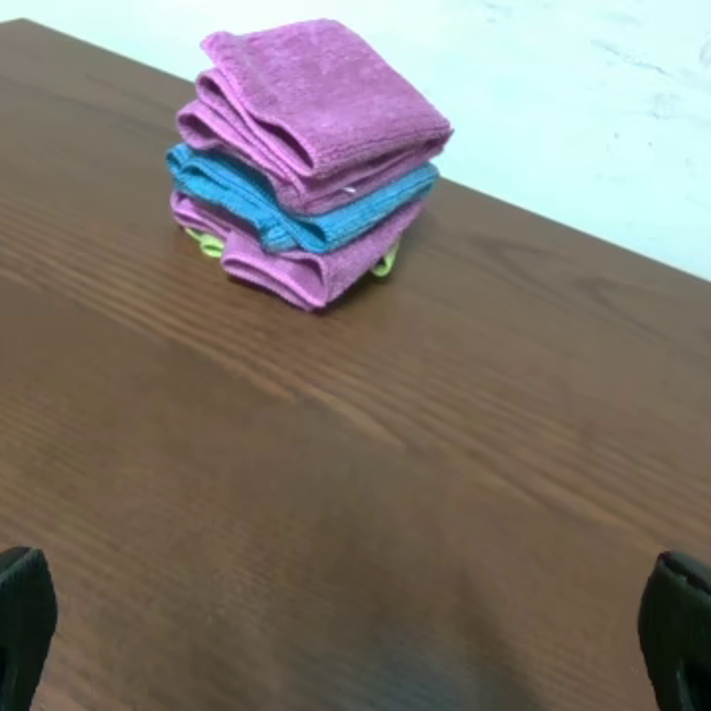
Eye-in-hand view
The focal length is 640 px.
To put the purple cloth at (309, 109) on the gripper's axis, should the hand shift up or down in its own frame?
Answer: Up
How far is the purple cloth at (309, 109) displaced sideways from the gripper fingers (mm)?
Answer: 19mm left
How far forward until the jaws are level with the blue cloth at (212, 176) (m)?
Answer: Around 0.301m
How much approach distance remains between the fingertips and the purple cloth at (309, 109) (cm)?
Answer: Around 30.3cm
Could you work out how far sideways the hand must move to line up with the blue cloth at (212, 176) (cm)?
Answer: 7.5cm left
